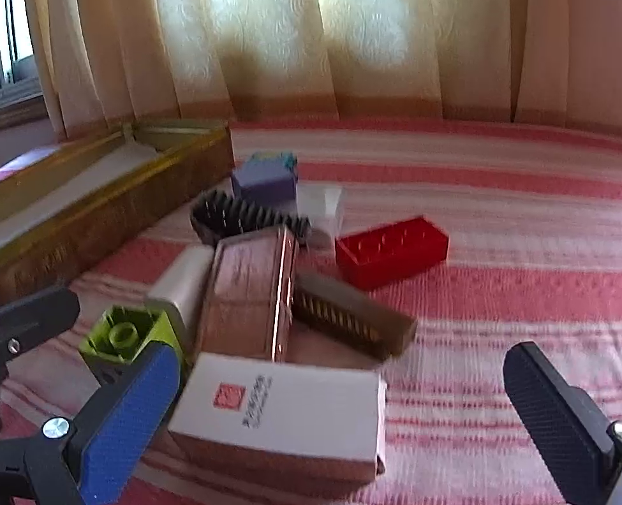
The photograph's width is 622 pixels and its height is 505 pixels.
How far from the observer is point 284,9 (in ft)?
1.489

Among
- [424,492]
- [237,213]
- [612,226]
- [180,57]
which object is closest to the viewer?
[424,492]

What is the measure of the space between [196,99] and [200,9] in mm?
145

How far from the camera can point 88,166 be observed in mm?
431

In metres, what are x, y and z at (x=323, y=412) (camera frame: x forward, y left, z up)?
(0.132, -0.004, -0.057)

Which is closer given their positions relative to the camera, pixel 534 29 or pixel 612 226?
pixel 612 226

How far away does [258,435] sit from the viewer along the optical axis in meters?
0.125

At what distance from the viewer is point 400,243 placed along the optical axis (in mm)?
231

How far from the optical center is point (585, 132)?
47.1 cm

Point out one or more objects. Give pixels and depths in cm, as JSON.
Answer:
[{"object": "green block", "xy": [126, 341], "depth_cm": 15.4}, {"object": "white carton", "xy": [282, 414], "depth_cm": 13.2}, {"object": "brown case", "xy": [251, 296], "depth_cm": 18.0}, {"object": "tin", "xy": [107, 226], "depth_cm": 27.6}]

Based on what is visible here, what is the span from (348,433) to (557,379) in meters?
0.072

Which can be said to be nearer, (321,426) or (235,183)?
(321,426)

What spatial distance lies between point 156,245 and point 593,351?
30.0 cm

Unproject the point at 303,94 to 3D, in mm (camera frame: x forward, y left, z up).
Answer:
(535, 13, 228)

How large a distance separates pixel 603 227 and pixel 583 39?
0.336 metres

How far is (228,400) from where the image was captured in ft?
0.454

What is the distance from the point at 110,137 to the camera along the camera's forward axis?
1.467 ft

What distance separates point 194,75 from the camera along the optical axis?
536mm
